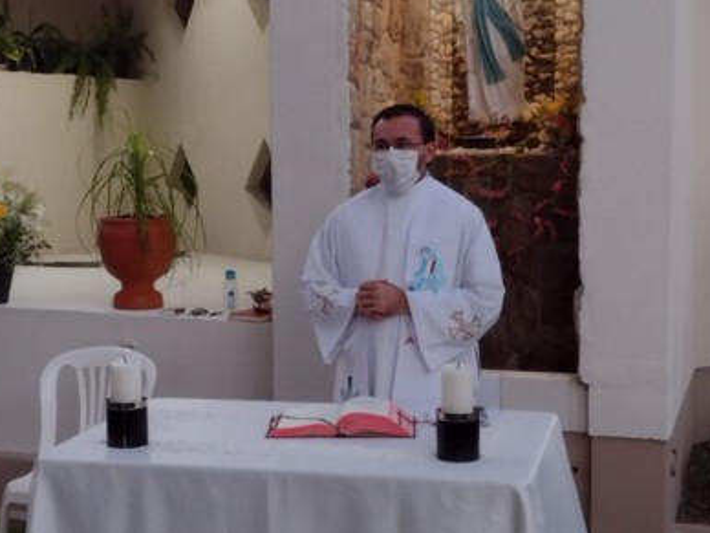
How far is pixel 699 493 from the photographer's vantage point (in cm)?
528

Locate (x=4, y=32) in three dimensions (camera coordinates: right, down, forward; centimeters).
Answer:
(-229, -153, 825)

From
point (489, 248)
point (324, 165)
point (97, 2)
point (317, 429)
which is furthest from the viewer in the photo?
point (97, 2)

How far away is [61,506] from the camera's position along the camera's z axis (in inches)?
122

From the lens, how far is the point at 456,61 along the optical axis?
19.7ft

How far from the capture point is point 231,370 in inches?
207

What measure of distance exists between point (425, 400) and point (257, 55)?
4456mm

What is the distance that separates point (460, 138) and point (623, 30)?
151cm

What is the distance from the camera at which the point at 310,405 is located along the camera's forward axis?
3.60 m

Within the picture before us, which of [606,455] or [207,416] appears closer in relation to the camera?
[207,416]

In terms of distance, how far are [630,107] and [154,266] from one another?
219 centimetres

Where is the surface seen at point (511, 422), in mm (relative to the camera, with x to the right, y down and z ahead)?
(411, 408, 3415)

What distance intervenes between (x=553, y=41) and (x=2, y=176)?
3.82 m

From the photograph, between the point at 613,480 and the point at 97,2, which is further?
the point at 97,2

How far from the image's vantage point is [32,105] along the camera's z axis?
8216 mm

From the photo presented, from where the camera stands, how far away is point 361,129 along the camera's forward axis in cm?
501

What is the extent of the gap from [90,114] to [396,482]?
20.8 ft

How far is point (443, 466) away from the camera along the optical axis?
294cm

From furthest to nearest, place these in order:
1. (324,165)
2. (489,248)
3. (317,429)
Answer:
(324,165)
(489,248)
(317,429)

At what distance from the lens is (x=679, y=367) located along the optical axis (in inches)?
197

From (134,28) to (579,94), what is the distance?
5.14 metres

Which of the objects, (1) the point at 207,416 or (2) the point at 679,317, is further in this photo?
(2) the point at 679,317

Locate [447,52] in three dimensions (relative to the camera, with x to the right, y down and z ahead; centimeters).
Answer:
(43, -100, 600)
